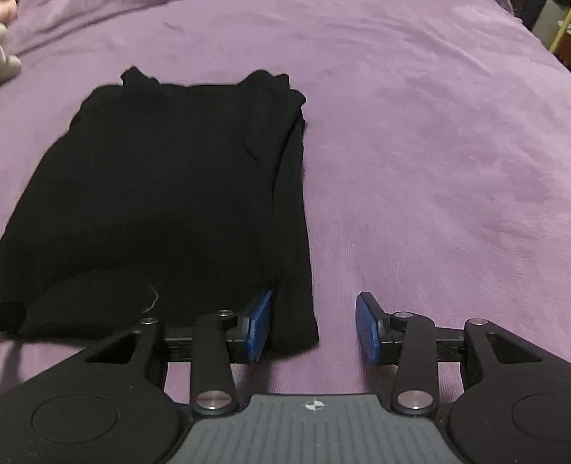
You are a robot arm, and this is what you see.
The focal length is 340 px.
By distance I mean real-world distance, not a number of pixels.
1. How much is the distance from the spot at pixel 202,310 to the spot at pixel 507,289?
It comes to 15.7 cm.
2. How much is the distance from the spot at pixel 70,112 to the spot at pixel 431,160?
It comes to 40.4 cm.
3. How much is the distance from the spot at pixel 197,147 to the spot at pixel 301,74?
It comes to 16.4 cm.
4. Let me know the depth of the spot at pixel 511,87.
Approximately 28.5 cm.
